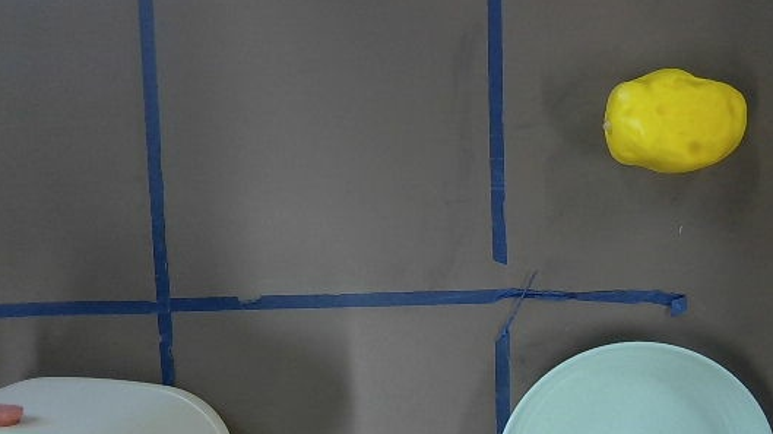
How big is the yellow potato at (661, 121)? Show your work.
Real size ≈ 9.1 cm
Edges: (604, 121), (747, 121)
Apparent size = 747 - 604 = 143 px
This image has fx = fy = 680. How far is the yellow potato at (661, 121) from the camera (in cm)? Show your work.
Distance from the camera = focal length × real size / apparent size = 680 × 9.1 / 143 = 43.3 cm
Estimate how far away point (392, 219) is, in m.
0.482
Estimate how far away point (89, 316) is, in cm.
49.3
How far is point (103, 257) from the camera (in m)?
0.488
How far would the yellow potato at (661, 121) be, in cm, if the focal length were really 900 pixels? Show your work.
Distance from the camera = focal length × real size / apparent size = 900 × 9.1 / 143 = 57.3 cm
